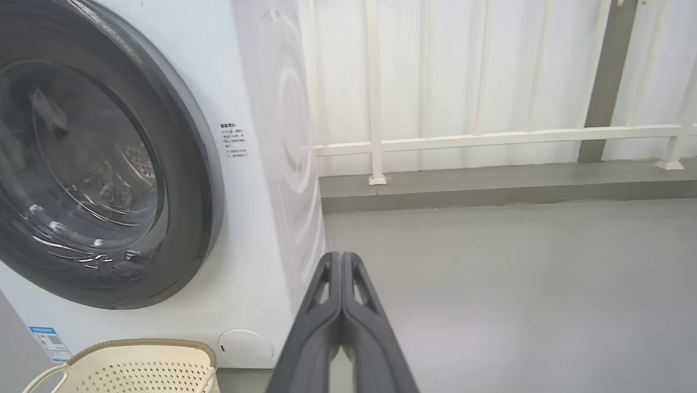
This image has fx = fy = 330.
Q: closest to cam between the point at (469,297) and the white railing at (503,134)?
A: the point at (469,297)
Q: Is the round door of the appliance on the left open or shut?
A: It is shut.
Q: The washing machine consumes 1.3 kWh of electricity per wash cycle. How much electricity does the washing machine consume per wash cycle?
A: 1.3 kWh
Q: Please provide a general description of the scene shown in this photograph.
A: A white front-loading washing machine with a dark round door stands on the left, with a cream perforated basket below it. A white railing runs along a low grey ledge at the back, beyond a plain grey floor. The dark jaws of a gripper extend into the view from the bottom edge.
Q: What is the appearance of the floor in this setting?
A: The floor is a plain, smooth grey surface.
